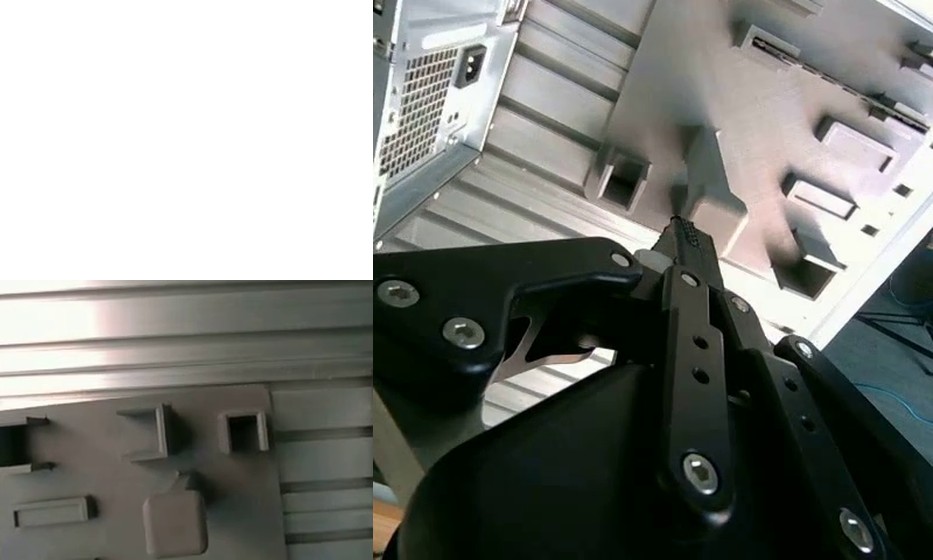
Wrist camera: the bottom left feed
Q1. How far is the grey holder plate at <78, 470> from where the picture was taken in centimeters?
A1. 37 cm.

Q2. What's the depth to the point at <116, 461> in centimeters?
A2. 37 cm.

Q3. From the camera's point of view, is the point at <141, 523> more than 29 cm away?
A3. Yes.

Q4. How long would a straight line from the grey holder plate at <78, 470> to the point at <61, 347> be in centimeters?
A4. 10 cm.

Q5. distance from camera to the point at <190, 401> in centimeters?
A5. 37 cm.

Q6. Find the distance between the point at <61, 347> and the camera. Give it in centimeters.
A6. 38 cm.

